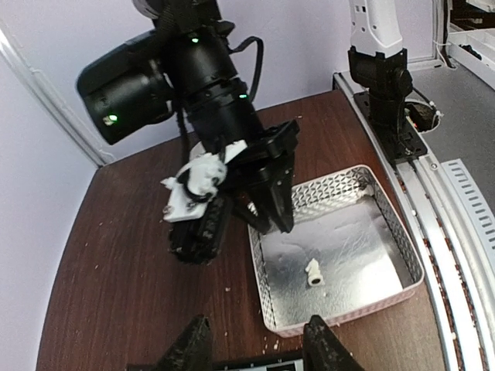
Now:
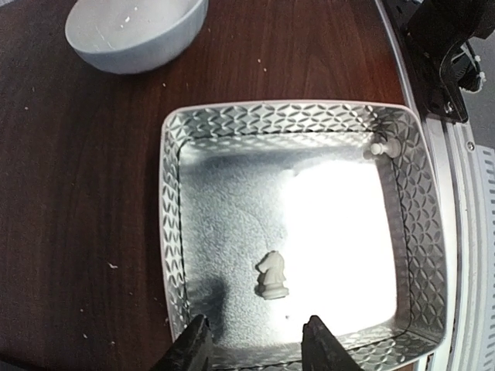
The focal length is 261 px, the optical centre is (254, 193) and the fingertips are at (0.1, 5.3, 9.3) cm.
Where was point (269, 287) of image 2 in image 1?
[312, 279]
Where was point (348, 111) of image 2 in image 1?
[333, 180]
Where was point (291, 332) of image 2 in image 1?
[329, 303]
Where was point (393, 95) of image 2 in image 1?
[371, 161]
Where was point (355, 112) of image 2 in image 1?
[338, 178]
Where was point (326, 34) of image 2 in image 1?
[323, 143]
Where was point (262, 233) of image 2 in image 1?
[305, 253]
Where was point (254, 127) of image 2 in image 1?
[292, 205]
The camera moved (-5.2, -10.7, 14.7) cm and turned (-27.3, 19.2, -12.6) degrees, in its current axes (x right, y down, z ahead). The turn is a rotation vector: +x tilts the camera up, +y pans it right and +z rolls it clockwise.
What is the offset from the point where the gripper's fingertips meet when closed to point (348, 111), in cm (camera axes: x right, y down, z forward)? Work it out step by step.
In image 1: (333, 180)
Lens distortion: significant, but it mostly cancels in the depth
Corrected for the turn = (333, 180) rotated by (27.3, -19.2, 12.6) degrees = (262, 56)
Disparity in x = 262 - 348 = -86 px
Pixels from centre = 262 - 254 = 8 px
Depth = (focal length * move right - pixels from centre * move ahead) / disparity = (261 * (-5.2) - 8 * 14.7) / (-86) = (-1357.2 - 117.6) / (-86) = -1474.8 / (-86) = 17.1 cm
Right of the camera ≈ 6.7 cm
Down from the camera ≈ -5.8 cm
From the fingertips = (right, down, depth) - fingertips = (6.7, -5.8, 17.1) - (0.1, 5.3, 9.3) = (6.6, -11.1, 7.8) cm
Is that point where the fingertips would close? no
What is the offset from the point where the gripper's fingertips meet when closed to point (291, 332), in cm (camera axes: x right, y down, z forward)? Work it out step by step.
In image 1: (329, 303)
Lens distortion: significant, but it mostly cancels in the depth
Corrected for the turn = (329, 303) rotated by (27.3, -19.2, 12.6) degrees = (226, 174)
Disparity in y = 174 - 332 = -158 px
Pixels from centre = 174 - 193 = -19 px
Depth = (focal length * move down - pixels from centre * move ahead) / disparity = (261 * (-10.7) - (-19) * 14.7) / (-158) = (-2792.7 - (-279.3)) / (-158) = -2513.4 / (-158) = 15.9 cm
Right of the camera ≈ 2.5 cm
Down from the camera ≈ 9.5 cm
From the fingertips = (right, down, depth) - fingertips = (2.5, 9.5, 15.9) - (0.1, 5.3, 9.3) = (2.4, 4.2, 6.6) cm
Is that point where the fingertips would close? no
